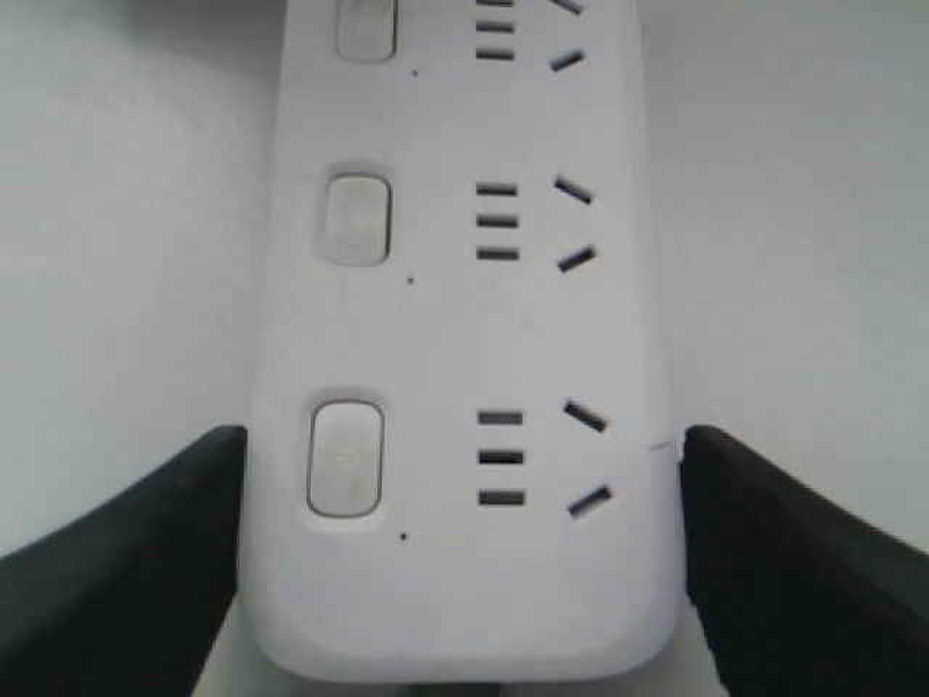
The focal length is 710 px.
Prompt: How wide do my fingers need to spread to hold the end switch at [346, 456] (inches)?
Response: Somewhere near 0.4 in.

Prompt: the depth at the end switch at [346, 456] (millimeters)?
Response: Close to 113 mm.

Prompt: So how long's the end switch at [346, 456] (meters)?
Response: Looks like 0.018 m.

